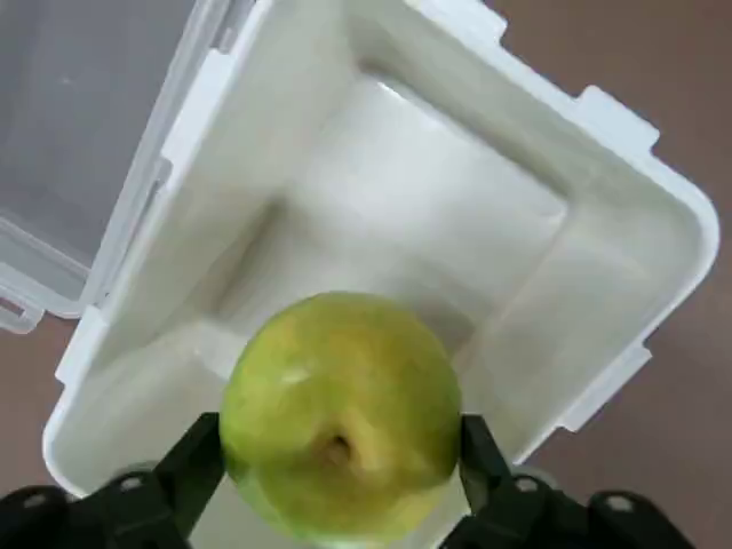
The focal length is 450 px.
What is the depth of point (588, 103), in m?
0.118
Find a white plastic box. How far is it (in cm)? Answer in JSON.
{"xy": [639, 230], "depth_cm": 15.3}
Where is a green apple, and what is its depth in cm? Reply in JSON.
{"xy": [339, 414], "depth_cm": 11.9}
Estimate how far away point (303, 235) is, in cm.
23.7
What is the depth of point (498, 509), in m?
0.090
